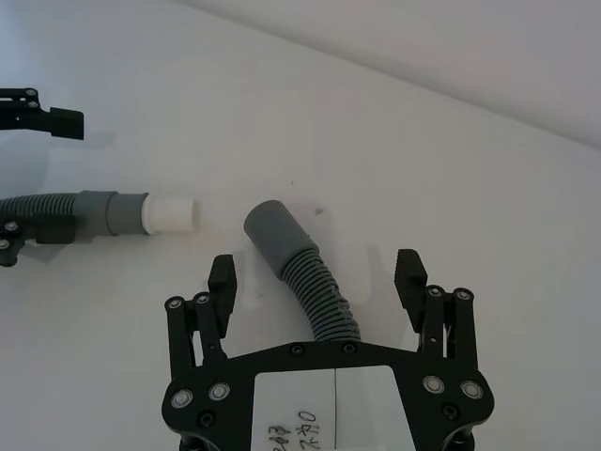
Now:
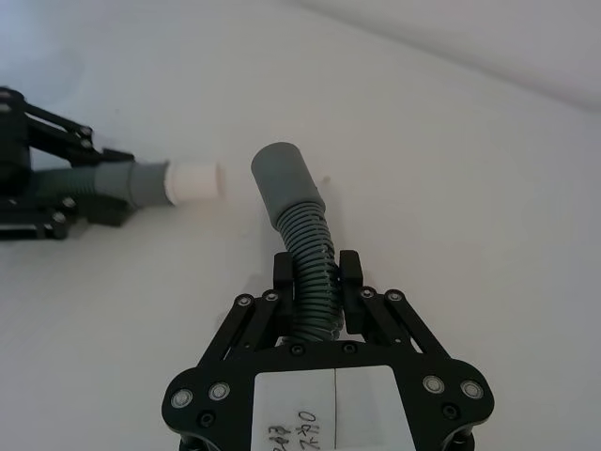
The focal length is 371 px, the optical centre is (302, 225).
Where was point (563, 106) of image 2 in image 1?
[516, 170]
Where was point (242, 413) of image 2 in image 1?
on the gripper
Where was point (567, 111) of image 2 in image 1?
[519, 174]
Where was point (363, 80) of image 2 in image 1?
[343, 145]
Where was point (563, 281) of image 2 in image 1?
[519, 327]
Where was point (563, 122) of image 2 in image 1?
[516, 184]
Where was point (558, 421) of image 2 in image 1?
out of view
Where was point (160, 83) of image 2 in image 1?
[161, 146]
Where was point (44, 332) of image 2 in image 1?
[49, 380]
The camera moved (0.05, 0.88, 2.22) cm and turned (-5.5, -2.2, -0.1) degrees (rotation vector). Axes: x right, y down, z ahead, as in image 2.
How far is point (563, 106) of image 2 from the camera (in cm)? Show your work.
Same point in image 1: (516, 170)
Lens distortion: small
With the camera's turn undone = (516, 170) rotated by (5.5, 2.2, 0.1) degrees = (540, 132)
Disparity in y = 132 - 106 = 26 px
Pixels from centre = 132 - 225 = -93 px
Depth = (focal length · move down - pixels from centre · move ahead) / disparity = (371 · 0.88 - (-93) · 2.22) / 26 = (326.48 - (-206.46)) / 26 = 532.94 / 26 = 20.5 cm
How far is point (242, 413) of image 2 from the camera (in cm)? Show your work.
Same point in image 1: it moves with the camera, so can't triangulate
Estimated depth ≈ 9.3 cm
